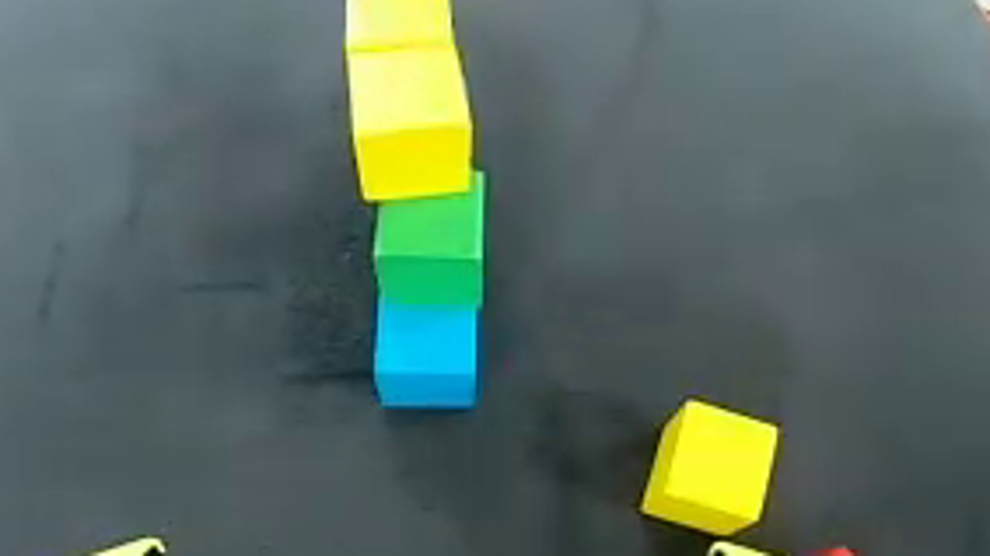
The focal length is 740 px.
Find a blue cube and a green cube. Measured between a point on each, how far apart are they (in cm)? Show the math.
Blue cube: at (425, 340), depth ≈ 21.9 cm
Green cube: at (425, 236), depth ≈ 20.3 cm
Offset in the image plane ≈ 3.0 cm
Depth offset = 21.9 − 20.3 = 1.6 cm
Total distance = √(offset in the image plane² + depth offset²) = √(3.0² + 1.6²) = 3.4 cm
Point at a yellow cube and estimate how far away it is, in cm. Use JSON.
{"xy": [715, 459], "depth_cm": 20.0}
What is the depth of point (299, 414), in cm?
24.2
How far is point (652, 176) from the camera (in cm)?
28.5
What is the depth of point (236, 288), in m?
0.266
